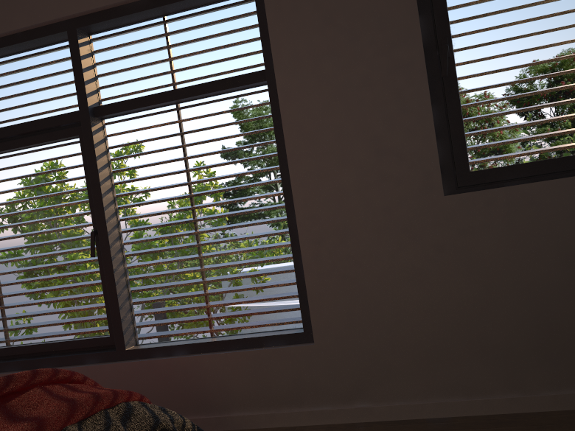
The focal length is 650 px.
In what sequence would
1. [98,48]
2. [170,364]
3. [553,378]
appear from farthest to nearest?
1. [98,48]
2. [170,364]
3. [553,378]

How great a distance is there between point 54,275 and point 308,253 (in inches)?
63.6

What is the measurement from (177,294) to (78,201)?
2.68 feet

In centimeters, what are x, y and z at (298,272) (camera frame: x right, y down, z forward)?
(6, 29, 337)

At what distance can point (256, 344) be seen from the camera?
3.43 m

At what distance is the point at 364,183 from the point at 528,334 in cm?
105

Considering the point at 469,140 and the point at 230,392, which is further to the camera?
the point at 230,392

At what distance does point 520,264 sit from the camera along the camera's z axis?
3.05m

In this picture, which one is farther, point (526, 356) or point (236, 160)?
point (236, 160)

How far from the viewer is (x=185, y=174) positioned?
3.65 m

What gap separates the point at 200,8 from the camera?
11.8 feet

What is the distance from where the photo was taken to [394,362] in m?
3.21

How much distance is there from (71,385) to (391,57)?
208 cm

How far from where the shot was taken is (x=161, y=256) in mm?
3698

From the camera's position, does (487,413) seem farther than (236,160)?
No

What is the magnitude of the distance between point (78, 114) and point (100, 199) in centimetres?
52

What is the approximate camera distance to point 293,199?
3.32m

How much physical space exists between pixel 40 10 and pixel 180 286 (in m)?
1.72

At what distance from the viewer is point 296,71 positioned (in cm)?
331

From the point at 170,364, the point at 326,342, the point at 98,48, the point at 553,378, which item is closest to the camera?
the point at 553,378

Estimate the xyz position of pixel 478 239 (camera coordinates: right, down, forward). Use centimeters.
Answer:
(90, 11, 310)

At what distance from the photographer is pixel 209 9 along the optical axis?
142 inches

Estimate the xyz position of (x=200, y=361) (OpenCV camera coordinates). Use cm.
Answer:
(-47, 78, 346)
